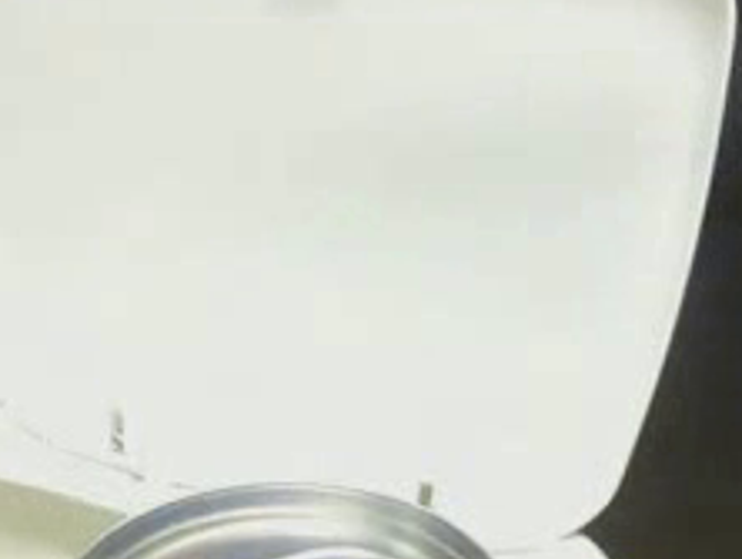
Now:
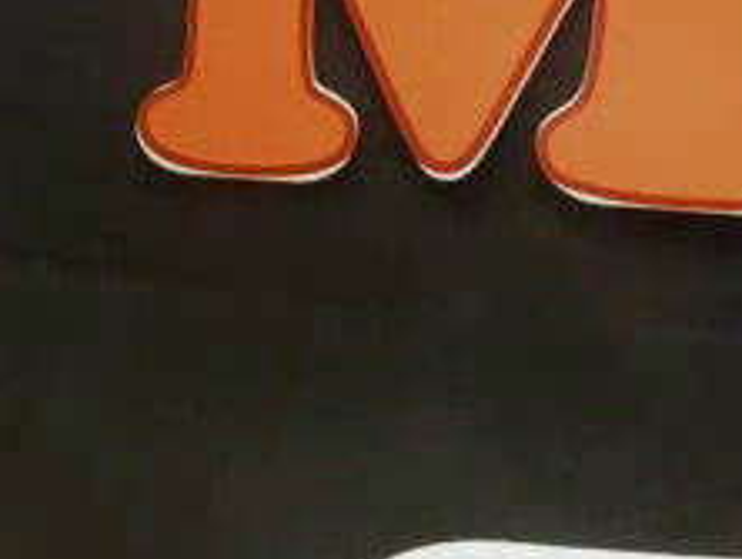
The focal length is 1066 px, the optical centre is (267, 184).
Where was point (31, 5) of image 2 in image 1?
out of view
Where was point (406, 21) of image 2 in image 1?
out of view
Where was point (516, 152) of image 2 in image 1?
out of view
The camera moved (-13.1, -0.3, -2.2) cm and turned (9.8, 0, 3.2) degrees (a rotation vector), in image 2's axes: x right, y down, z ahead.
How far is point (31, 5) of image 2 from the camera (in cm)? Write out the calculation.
In image 1: out of view, so can't triangulate
Depth ≈ 55.3 cm
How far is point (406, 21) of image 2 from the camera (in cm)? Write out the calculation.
In image 1: out of view, so can't triangulate
Depth ≈ 50.1 cm
